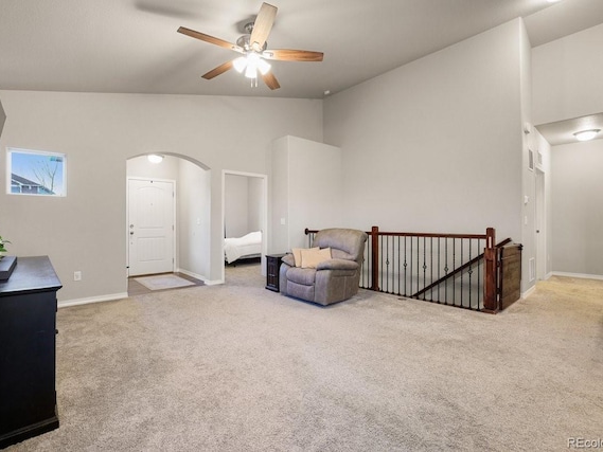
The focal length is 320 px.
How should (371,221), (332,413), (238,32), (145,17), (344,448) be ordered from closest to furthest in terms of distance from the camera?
(344,448)
(332,413)
(145,17)
(238,32)
(371,221)

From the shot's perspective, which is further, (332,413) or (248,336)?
(248,336)

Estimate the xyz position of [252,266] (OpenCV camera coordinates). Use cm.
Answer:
(-121, 99, 783)

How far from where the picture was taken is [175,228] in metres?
6.96

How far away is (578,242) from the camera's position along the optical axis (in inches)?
242

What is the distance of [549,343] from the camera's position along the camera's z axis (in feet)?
9.49

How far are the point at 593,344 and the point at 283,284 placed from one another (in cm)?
337

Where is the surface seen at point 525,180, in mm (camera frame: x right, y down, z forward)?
(2994, -612, 4295)

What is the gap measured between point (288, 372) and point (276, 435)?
2.26 feet

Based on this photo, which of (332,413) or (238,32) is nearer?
(332,413)

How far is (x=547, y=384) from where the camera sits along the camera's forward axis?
218 cm

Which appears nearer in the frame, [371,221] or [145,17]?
[145,17]

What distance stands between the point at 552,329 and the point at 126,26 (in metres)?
5.06

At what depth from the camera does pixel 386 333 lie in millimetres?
3136

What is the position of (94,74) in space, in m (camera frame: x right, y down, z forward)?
(-2.45, -1.79, 3.73)

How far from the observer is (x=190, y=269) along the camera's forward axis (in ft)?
21.4

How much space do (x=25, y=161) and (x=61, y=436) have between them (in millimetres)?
3803

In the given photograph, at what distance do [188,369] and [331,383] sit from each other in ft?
3.56

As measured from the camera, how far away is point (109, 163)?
4490mm

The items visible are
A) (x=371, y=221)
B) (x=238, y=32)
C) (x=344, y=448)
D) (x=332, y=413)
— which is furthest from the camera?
(x=371, y=221)

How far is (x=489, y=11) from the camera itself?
382cm

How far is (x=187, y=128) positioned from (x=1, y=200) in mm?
2583

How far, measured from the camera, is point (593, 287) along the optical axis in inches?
205
